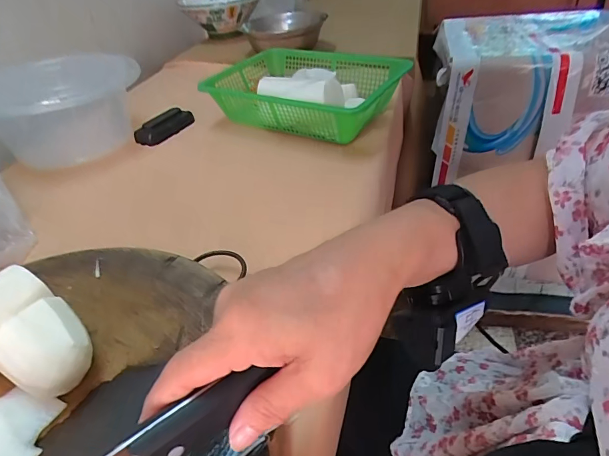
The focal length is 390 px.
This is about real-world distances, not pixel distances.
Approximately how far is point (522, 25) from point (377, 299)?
88.0 centimetres

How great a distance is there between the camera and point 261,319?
167mm

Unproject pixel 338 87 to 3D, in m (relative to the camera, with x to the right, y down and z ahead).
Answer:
(0.054, -0.226, 0.633)

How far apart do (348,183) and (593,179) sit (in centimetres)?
34.6

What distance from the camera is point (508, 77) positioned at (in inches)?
26.83

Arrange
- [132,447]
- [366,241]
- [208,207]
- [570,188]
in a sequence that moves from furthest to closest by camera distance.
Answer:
[208,207]
[570,188]
[366,241]
[132,447]

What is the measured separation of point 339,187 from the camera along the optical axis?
570 millimetres

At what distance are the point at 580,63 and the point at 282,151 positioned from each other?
534 millimetres

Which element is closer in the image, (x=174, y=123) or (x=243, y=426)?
(x=243, y=426)

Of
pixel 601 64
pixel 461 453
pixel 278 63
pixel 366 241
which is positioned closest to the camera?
pixel 366 241

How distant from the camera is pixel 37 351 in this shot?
252 mm

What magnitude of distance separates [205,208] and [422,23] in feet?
5.48

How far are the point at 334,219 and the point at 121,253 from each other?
310mm

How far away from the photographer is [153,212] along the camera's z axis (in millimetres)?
594

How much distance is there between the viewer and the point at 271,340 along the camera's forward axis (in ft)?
0.55

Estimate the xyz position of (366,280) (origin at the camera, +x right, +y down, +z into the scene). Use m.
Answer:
(0.029, 0.024, 0.183)

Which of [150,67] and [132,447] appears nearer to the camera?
[132,447]

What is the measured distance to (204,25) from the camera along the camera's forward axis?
109.1 centimetres

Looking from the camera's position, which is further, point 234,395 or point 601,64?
point 601,64

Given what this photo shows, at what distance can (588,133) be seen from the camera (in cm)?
25.5

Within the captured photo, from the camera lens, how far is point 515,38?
2.553 feet

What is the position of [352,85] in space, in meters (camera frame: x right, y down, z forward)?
(0.086, -0.253, 0.699)

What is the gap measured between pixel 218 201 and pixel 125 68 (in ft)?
1.01
